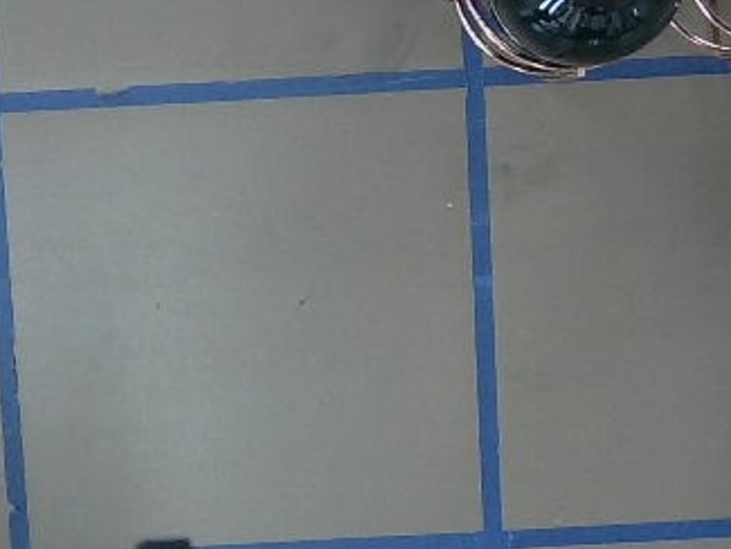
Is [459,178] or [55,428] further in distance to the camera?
[55,428]

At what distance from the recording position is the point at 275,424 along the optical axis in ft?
1.812

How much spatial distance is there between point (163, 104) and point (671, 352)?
0.288 metres

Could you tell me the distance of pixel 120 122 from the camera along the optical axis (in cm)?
52.9

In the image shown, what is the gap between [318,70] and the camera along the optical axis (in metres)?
0.519

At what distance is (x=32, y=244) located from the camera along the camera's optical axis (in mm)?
543

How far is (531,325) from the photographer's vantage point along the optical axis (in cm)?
53.5

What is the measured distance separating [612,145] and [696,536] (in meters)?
0.209

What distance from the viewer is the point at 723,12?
501 mm

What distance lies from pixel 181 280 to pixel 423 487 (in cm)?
16.5

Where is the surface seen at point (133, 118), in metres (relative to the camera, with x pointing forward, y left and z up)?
(0.529, 0.117, 0.079)

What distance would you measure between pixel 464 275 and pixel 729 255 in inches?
5.35

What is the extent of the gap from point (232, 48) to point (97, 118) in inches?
3.03

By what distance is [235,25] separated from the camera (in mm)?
517

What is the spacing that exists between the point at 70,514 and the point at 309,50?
0.888 ft

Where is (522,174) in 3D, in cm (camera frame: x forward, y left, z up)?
(52.1, -8.0, 5.1)

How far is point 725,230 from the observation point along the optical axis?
519mm

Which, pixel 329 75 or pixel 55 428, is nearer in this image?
pixel 329 75

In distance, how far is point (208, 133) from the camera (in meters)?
0.528

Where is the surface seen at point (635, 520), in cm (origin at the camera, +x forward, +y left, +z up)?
(54.9, -14.1, -12.8)

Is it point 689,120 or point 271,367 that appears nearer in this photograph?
point 689,120
